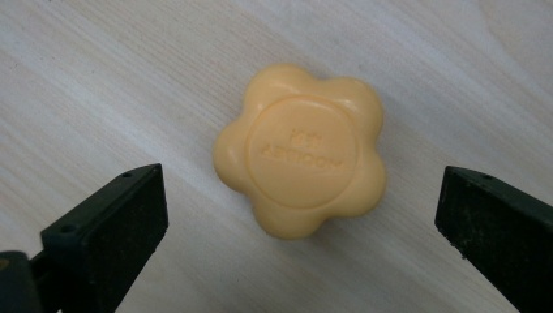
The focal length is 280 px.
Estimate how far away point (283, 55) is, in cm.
12.9
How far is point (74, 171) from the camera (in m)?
0.141
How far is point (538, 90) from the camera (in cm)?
12.1
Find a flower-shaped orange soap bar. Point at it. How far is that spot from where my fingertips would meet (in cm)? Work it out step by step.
Where the fingertips would meet: at (298, 172), depth ≈ 11.2 cm
Flower-shaped orange soap bar: at (296, 158), depth ≈ 9.7 cm
Ahead = object depth - fingertip depth = 9.7 - 11.2 = -1.5 cm
Right of the fingertips ≈ -0.2 cm
Down from the fingertips ≈ -0.6 cm
Distance = √(ahead² + right² + down²) = √((-1.5)² + (-0.2)² + (-0.6)²) = 1.6 cm
